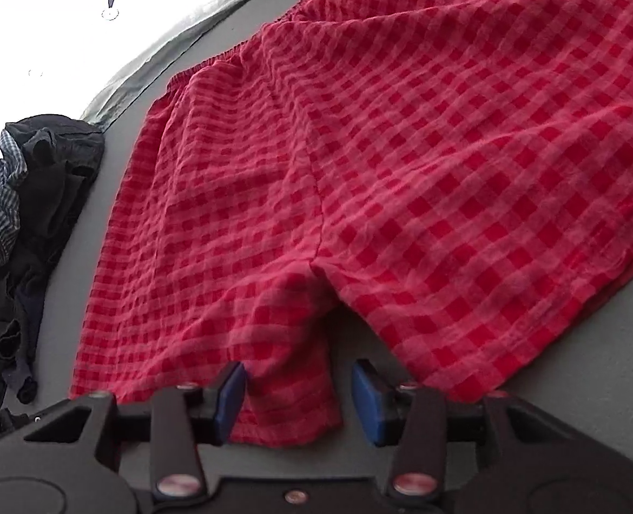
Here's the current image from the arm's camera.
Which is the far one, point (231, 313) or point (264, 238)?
Point (264, 238).
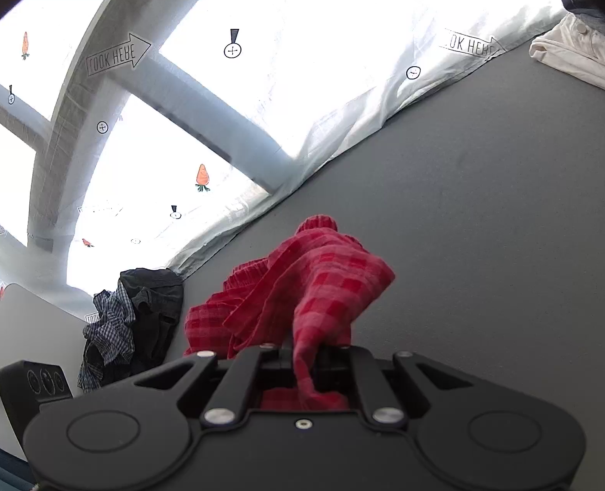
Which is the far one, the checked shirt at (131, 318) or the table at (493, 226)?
The checked shirt.
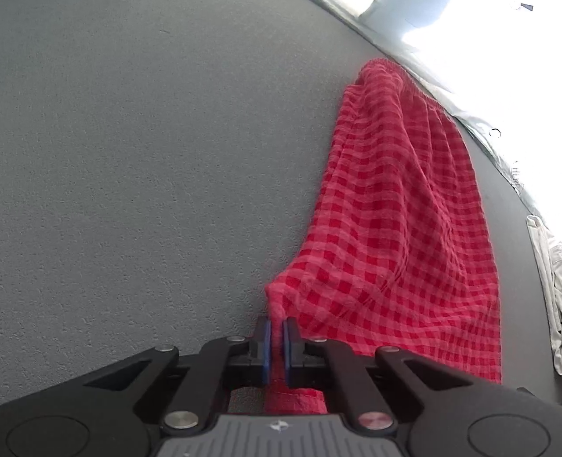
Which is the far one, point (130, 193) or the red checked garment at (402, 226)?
The red checked garment at (402, 226).
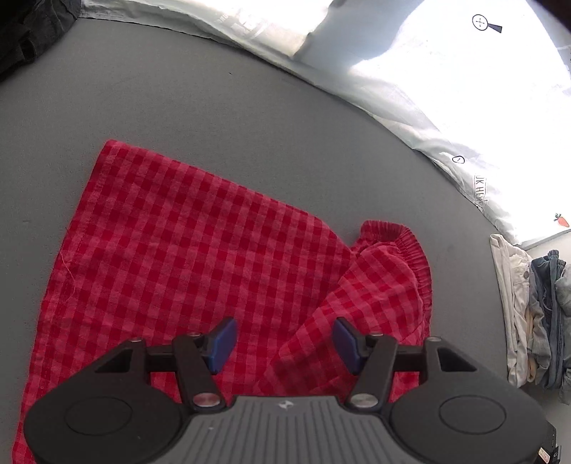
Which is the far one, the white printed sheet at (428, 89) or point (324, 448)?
The white printed sheet at (428, 89).
